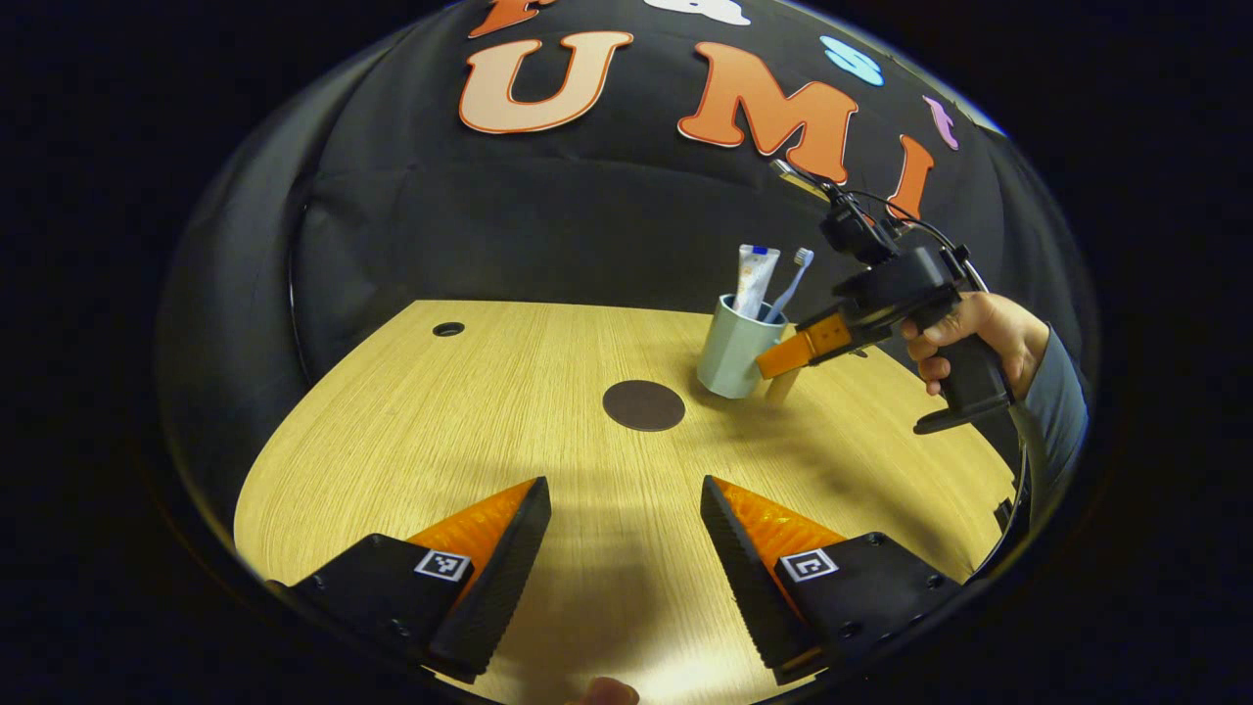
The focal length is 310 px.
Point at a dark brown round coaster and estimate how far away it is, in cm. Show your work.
Location: (641, 402)
Edges: (603, 405), (683, 405)
Size in pixels = 683 - 603 = 80 px
Physical size ≈ 9.9 cm
Distance = focal length * physical size / size in pixels = 310 * 9.9 / 80 = 38.4 cm
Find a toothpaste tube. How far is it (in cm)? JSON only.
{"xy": [759, 258], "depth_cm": 29.3}
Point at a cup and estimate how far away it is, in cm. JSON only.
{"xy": [741, 336], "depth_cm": 30.7}
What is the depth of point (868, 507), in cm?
23.4
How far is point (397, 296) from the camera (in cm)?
55.6
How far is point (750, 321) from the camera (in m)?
0.30
